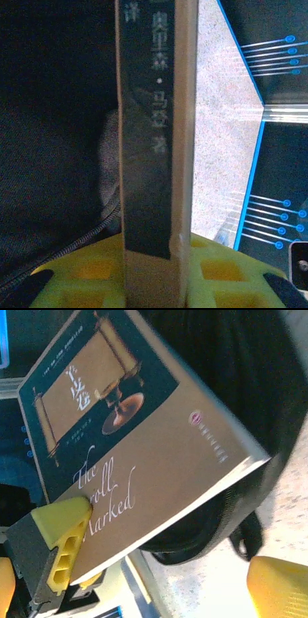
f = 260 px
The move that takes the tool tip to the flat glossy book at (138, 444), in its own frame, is 0.6cm right, 1.7cm up and 8.3cm forward.
